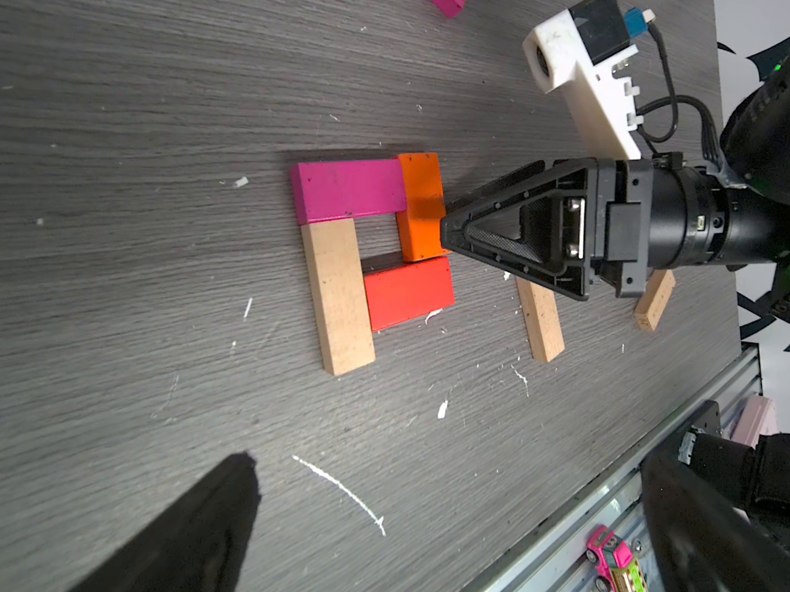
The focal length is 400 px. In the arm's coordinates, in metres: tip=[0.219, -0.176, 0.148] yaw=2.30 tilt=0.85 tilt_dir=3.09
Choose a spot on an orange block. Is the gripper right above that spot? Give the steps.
Orange block: at (420, 205)
Spot straight below the gripper: (272, 382)
Error right in the image ~ 0.078 m
Error up in the image ~ 0.091 m
Image right, in the arm's axes = (cos(yaw), sin(yaw)) = (cos(2.30), sin(2.30)) = (-0.666, 0.746)
Image up, in the arm's axes = (-sin(yaw), cos(yaw)) = (-0.746, -0.666)
Move = error right * image right + error up * image up = 0.078 * (-0.666, 0.746) + 0.091 * (-0.746, -0.666) = (-0.120, -0.002) m
New position = tip + move = (0.219, -0.176) + (-0.120, -0.002) = (0.099, -0.178) m
Distance to move = sqrt((-0.120)**2 + (-0.002)**2) = 0.120 m
Lined up (within 0.02 m)? 0.120 >= 0.02, so no
